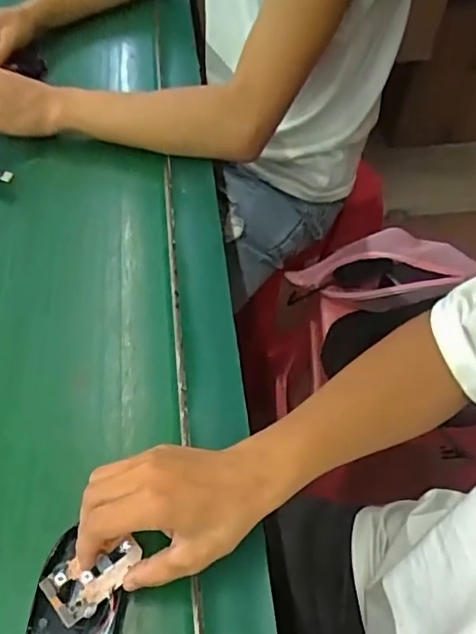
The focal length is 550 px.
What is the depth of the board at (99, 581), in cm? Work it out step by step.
Opposite edges: (50, 605), (141, 547)
Real span ~ 7.3 cm
Span in pixels = sqrt((141 - 50)**2 + (605 - 547)**2) = 108 px
Distance from the camera = focal length * real span / span in pixels = 550 * 7.3 / 108 = 37.2 cm
